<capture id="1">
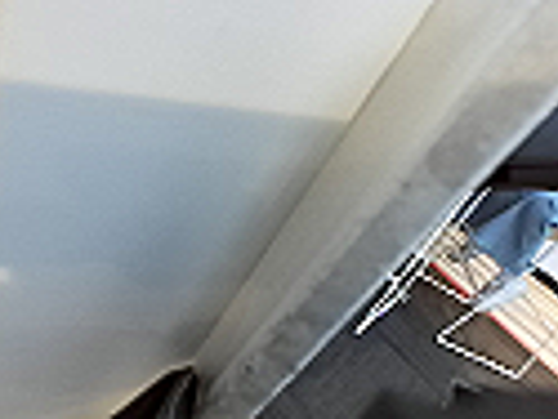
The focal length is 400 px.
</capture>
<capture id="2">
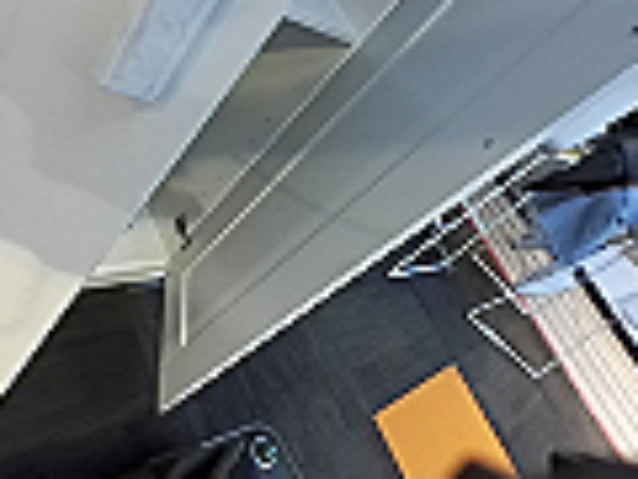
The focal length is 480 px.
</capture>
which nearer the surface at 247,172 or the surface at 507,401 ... The surface at 247,172.
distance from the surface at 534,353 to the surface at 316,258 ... 2.12 m.
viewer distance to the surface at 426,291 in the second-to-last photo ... 2.40 m.
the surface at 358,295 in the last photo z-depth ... 1.80 m.
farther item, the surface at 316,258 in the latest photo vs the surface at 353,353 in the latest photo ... The surface at 353,353 in the latest photo.
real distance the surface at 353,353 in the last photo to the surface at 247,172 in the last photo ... 0.84 m.
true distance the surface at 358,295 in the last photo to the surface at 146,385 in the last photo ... 0.91 m.
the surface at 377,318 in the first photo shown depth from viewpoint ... 1.95 m.
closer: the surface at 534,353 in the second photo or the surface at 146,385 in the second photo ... The surface at 146,385 in the second photo.
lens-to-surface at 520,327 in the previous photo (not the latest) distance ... 2.55 m.
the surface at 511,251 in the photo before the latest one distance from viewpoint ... 1.88 m.
